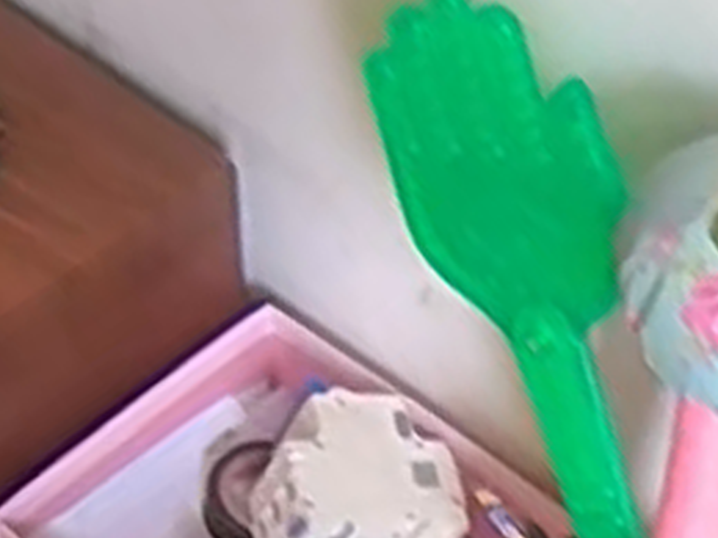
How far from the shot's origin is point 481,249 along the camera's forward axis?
1.763ft

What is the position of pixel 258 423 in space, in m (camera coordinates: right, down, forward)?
(-0.049, 0.075, 0.793)

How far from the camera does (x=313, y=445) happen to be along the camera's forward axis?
0.694 meters

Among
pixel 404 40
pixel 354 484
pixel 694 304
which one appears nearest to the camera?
pixel 694 304

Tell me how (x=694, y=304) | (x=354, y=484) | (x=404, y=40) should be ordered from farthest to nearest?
(x=354, y=484), (x=404, y=40), (x=694, y=304)

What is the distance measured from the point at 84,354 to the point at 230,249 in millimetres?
104

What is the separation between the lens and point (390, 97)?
0.516 m

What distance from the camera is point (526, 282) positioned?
21.04 inches

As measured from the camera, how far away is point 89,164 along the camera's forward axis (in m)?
0.697

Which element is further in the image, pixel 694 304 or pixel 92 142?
pixel 92 142

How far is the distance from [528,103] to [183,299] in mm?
276

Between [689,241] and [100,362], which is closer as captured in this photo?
[689,241]

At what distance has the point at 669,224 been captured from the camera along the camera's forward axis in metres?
0.446

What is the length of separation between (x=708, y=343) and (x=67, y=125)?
35.4cm

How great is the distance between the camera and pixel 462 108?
50.5cm

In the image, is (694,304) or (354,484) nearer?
(694,304)

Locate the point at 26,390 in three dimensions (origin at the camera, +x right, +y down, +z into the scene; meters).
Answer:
(-0.137, 0.050, 0.673)

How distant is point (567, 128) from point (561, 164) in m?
0.015

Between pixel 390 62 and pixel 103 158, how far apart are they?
22.5cm

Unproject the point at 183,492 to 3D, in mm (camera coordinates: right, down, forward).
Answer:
(-83, 106, 774)

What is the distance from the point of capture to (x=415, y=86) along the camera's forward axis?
50.8 centimetres

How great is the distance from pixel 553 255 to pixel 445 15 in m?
0.086

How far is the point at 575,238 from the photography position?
513 millimetres
